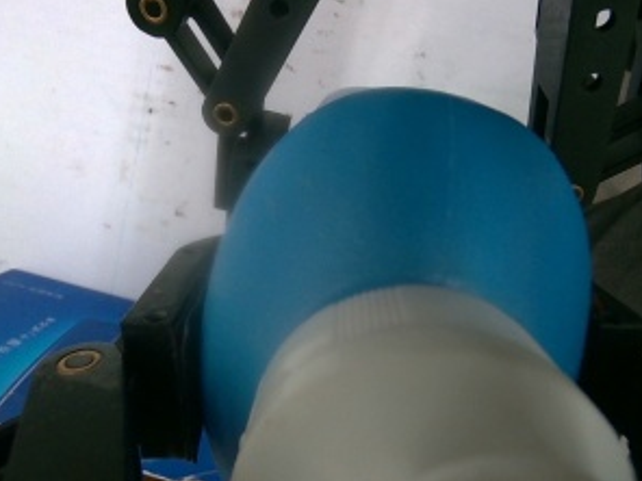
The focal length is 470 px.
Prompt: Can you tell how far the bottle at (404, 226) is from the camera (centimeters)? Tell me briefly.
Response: The bottle at (404, 226) sits 6.6 centimetres from the camera.

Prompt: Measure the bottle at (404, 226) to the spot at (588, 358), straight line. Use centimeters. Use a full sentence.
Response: The segment joining the bottle at (404, 226) and the spot at (588, 358) has a length of 3.9 centimetres.

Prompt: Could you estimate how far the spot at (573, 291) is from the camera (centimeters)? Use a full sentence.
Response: The spot at (573, 291) appears at a camera distance of 7.2 centimetres.

